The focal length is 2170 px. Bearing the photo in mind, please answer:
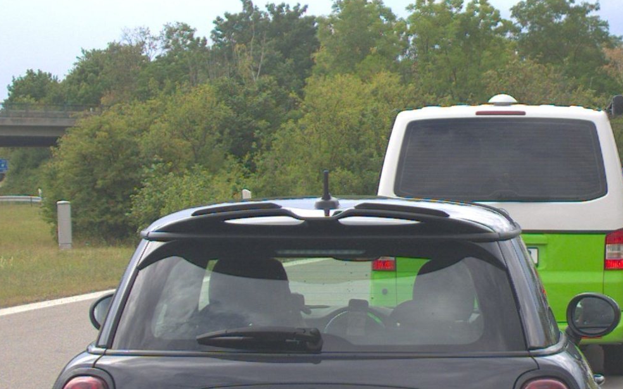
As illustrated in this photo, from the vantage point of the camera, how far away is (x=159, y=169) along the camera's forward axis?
6054cm

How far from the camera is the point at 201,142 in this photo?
205 feet

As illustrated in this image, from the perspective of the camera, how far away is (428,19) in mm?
72900

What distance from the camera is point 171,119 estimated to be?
61719 millimetres

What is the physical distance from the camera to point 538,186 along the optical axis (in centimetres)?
1694

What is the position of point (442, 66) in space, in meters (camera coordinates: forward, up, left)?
(73.33, 4.31, -4.42)

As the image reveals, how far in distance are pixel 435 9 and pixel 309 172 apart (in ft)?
66.6

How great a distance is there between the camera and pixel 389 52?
7217 centimetres

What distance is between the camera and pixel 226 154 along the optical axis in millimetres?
69506

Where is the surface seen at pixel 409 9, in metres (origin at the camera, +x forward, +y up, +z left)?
(75.85, 6.42, -3.43)

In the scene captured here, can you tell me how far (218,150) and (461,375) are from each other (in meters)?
63.3

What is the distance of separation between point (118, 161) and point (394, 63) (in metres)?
13.8

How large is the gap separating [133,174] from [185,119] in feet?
25.5

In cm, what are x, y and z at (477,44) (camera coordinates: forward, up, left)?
(7320, 503, -559)

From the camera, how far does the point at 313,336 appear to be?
24.4 ft

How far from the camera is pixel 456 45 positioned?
73095 mm

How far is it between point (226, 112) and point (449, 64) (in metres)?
7.75

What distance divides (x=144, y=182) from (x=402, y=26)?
47.1 feet
